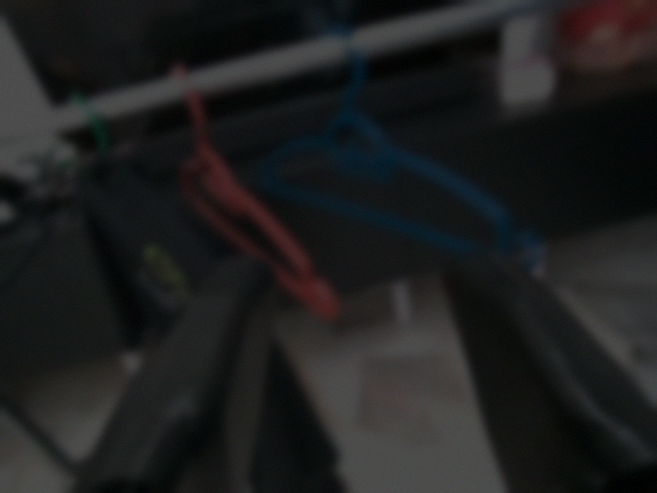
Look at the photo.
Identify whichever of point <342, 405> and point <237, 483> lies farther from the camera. point <342, 405>
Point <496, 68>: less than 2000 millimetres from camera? yes
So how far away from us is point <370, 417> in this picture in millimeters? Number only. 1031
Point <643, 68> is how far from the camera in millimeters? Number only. 965
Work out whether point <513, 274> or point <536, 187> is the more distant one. point <536, 187>
